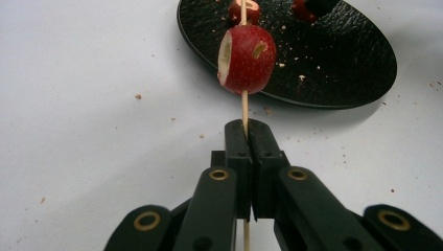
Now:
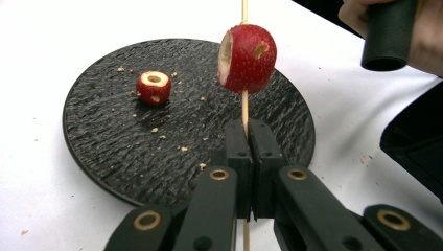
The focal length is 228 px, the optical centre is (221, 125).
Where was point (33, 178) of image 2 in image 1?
[163, 83]
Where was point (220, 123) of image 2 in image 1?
[305, 48]
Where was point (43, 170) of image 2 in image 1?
[168, 78]
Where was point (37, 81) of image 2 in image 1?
[132, 9]
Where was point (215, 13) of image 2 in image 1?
out of view
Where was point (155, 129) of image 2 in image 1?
hidden
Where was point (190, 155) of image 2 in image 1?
[288, 69]
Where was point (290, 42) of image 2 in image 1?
out of view
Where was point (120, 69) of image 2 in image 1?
out of view
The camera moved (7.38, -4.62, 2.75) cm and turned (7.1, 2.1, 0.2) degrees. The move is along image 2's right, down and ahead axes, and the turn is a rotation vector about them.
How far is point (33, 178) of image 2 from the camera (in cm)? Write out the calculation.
Same point in image 1: (163, 83)
Lens distortion: small
Without the rotation = (163, 83) rotated by (-7.1, -2.1, -0.2) degrees = (155, 112)
Shift in x = 155 - 33 = 122 px
Pixels from centre = 155 - 221 = -66 px
Depth = (focal length · move right - pixels from centre · move ahead) / shift = (228 · 7.38 - (-66) · 2.75) / 122 = (1682.64 - (-181.5)) / 122 = 1864.14 / 122 = 15.3 cm
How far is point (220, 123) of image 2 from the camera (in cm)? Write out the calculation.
Same point in image 1: (305, 48)
Lens distortion: small
Without the rotation = (305, 48) rotated by (-7.1, -2.1, -0.2) degrees = (293, 79)
Shift in x = 293 - 220 = 73 px
Pixels from centre = 293 - 221 = 72 px
Depth = (focal length · move right - pixels from centre · move ahead) / shift = (228 · 7.38 - 72 · 2.75) / 73 = (1682.64 - 198) / 73 = 1484.64 / 73 = 20.3 cm
